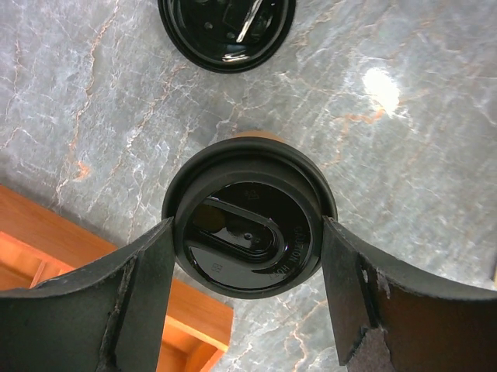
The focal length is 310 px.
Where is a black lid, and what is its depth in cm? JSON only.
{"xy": [228, 36], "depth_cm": 21.6}
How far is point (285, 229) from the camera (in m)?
0.142
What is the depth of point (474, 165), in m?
0.257
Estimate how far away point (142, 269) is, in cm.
9.9
